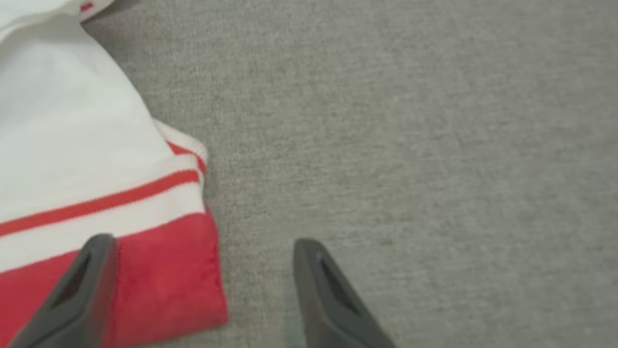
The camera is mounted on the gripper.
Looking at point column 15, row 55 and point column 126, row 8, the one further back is point column 126, row 8.
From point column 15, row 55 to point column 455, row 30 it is 0.141 metres.
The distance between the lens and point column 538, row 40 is 0.174 metres.
